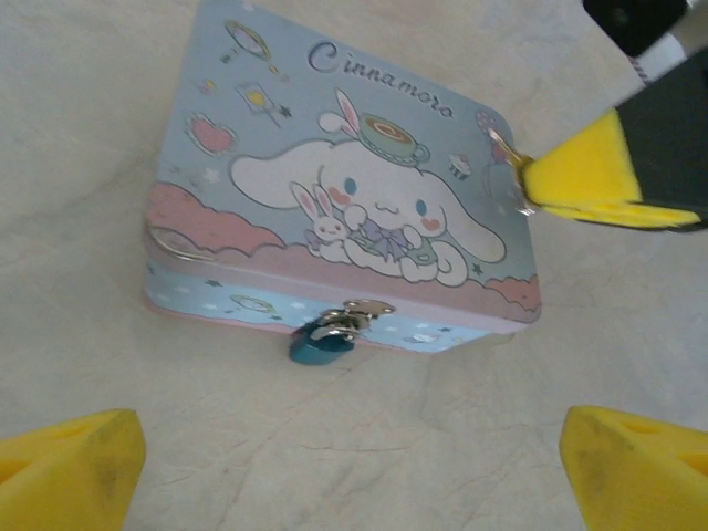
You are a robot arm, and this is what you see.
Query: How far is the surface at column 116, row 162 located from the surface at column 319, row 220 in metres? A rough figure will do. Format: JSON
Result: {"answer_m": 0.12}
Query: How far is the surface at column 164, row 48 located from the surface at column 61, row 82 in metres? A rough figure will do. Format: JSON
Result: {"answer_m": 0.06}
Query: How far is the surface at column 89, row 474 located from the surface at column 579, row 362 in metres? A rough figure will do. Format: JSON
Result: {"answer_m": 0.32}
Query: Estimate depth: the surface at column 673, row 143. Answer in metres. A rough figure will do. Format: JSON
Result: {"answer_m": 0.15}
Query: Relative to the camera, is the surface at column 579, row 362 farther off than the surface at column 61, row 82? Format: JSON
Result: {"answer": true}
